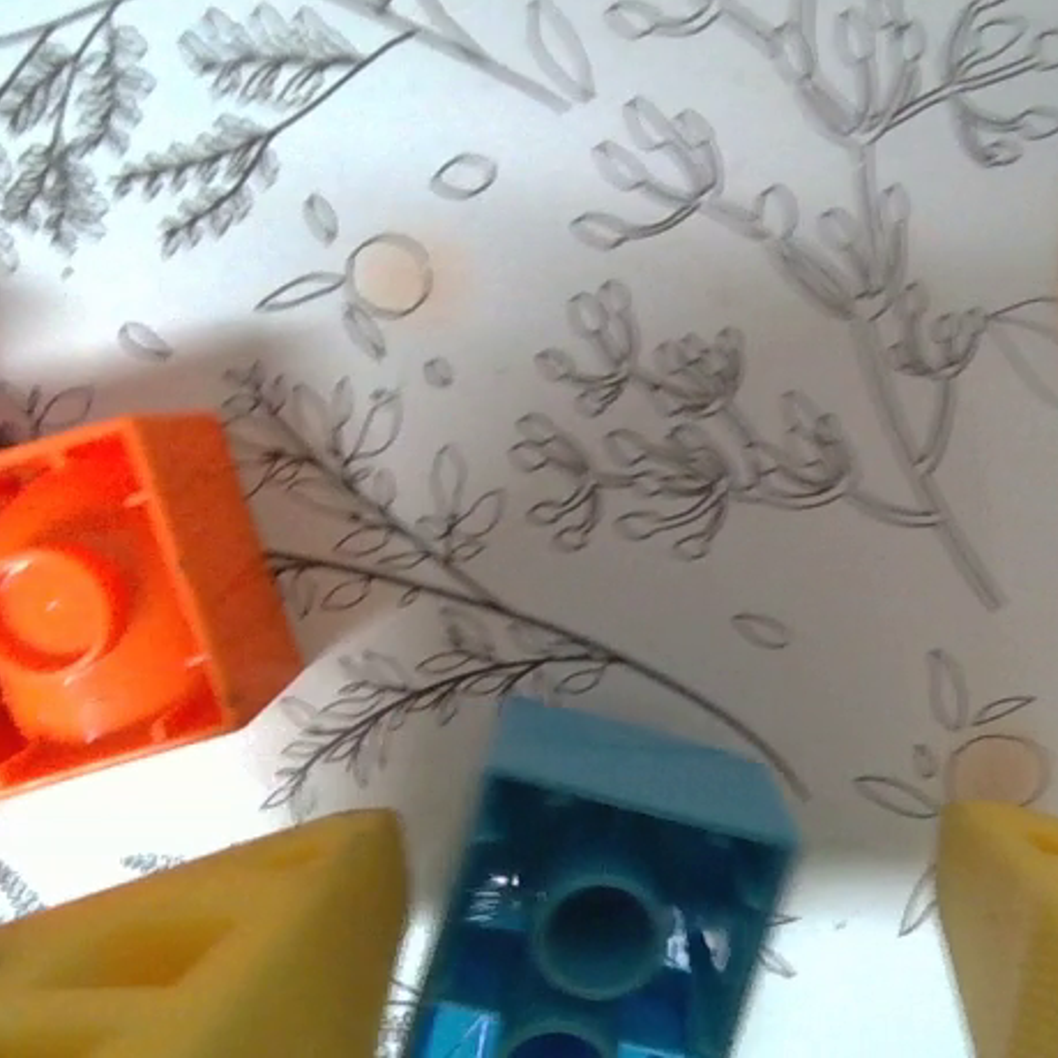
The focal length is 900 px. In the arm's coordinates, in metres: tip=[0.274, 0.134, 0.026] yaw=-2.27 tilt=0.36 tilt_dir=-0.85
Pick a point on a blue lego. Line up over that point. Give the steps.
Blue lego: pixel (625, 860)
Going straight down, the gripper lands at: (672, 847)
Gap right in the picture ≈ -0.005 m
Gap up in the picture ≈ 0.003 m
Picture right, in the arm's axes = (cos(yaw), sin(yaw)) = (cos(-2.27), sin(-2.27)) = (-0.644, -0.765)
Picture up, in the arm's axes = (-sin(yaw), cos(yaw)) = (0.765, -0.644)
Move = gap right × picture right + gap up × picture up = -0.005 × (-0.644, -0.765) + 0.003 × (0.765, -0.644) = (0.006, 0.002) m
New position = tip + move = (0.274, 0.134) + (0.006, 0.002) = (0.280, 0.136) m
Distance to move = √(0.006² + 0.002²) = 0.006 m
Lined up already (within 0.02 m)? 0.006 < 0.02, so yes
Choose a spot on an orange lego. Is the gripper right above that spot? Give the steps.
Orange lego: pixel (104, 618)
Going straight down, the gripper lands at: (672, 847)
Gap right in the picture ≈ -0.055 m
Gap up in the picture ≈ 0.026 m
Picture right, in the arm's axes = (cos(yaw), sin(yaw)) = (cos(-2.27), sin(-2.27)) = (-0.644, -0.765)
Picture up, in the arm's axes = (-sin(yaw), cos(yaw)) = (0.765, -0.644)
Move = gap right × picture right + gap up × picture up = -0.055 × (-0.644, -0.765) + 0.026 × (0.765, -0.644) = (0.055, 0.025) m
New position = tip + move = (0.274, 0.134) + (0.055, 0.025) = (0.329, 0.159) m
Distance to move = √(0.055² + 0.025²) = 0.060 m
Lined up (within 0.02 m)? 0.060 ≥ 0.02, so no
